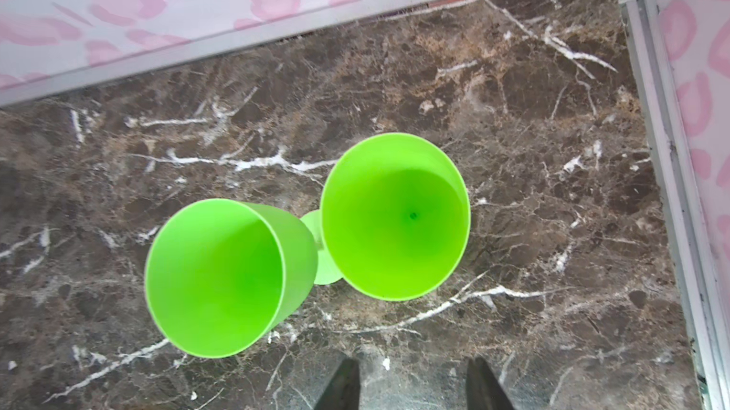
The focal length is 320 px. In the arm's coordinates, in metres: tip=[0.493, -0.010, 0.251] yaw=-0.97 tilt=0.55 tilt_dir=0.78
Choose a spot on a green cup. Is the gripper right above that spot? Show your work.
Green cup: pixel (398, 171)
Where the gripper would land: (431, 263)
Gap right in the image ≈ -0.018 m
Gap up in the image ≈ 0.074 m
Image right, in the arm's axes = (cos(yaw), sin(yaw)) = (cos(-0.97), sin(-0.97)) = (0.565, -0.825)
Image up, in the arm's axes = (-sin(yaw), cos(yaw)) = (0.825, 0.565)
Move = gap right * image right + gap up * image up = -0.018 * (0.565, -0.825) + 0.074 * (0.825, 0.565) = (0.051, 0.057) m
Goal = tip + move = (0.493, -0.010) + (0.051, 0.057) = (0.544, 0.047) m
Distance to move = sqrt(0.051^2 + 0.057^2) = 0.076 m
Lined up (within 0.02 m)? 0.076 >= 0.02, so no
